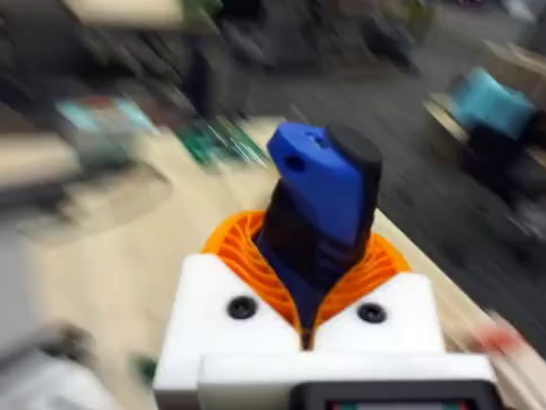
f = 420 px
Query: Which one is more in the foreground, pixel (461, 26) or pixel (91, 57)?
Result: pixel (91, 57)
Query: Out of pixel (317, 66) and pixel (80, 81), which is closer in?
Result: pixel (80, 81)
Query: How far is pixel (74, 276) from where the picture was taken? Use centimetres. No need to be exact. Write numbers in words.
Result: fifty-eight centimetres
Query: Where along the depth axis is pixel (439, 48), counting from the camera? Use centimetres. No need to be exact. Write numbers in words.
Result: five hundred fifty-six centimetres
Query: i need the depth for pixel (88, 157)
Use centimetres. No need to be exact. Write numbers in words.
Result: eighty centimetres
